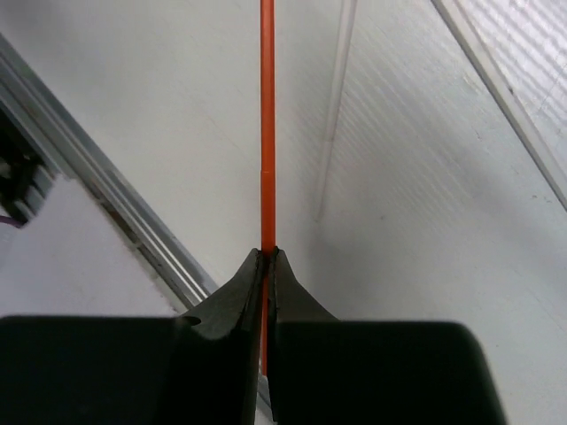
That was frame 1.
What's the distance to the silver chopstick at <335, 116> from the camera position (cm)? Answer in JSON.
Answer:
{"value_cm": 19}
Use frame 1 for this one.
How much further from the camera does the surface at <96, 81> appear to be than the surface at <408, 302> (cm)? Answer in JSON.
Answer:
{"value_cm": 5}
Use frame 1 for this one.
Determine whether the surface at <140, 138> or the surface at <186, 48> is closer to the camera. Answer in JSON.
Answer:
{"value": "surface at <186, 48>"}
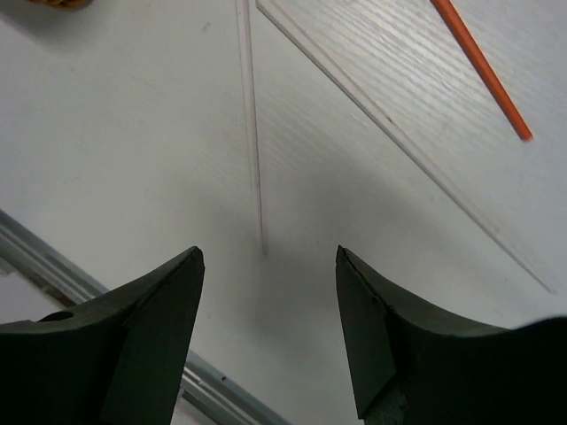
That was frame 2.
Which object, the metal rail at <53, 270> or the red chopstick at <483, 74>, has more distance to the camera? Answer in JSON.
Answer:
{"value": "metal rail"}
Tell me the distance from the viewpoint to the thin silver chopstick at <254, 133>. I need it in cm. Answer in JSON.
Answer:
{"value_cm": 21}
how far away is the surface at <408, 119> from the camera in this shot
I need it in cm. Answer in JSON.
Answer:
{"value_cm": 19}
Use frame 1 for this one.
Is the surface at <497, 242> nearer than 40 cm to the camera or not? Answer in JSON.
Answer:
{"value": true}
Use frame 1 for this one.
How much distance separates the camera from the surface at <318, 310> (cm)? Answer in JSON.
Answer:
{"value_cm": 8}
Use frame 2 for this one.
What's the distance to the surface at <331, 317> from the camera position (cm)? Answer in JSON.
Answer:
{"value_cm": 23}
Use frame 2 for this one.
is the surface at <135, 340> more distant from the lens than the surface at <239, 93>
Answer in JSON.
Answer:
{"value": false}
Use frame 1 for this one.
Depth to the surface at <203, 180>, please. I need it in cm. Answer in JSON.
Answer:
{"value_cm": 24}
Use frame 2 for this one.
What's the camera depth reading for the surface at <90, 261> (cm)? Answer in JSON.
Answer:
{"value_cm": 27}
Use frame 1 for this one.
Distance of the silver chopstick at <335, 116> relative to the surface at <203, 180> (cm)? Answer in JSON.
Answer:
{"value_cm": 10}
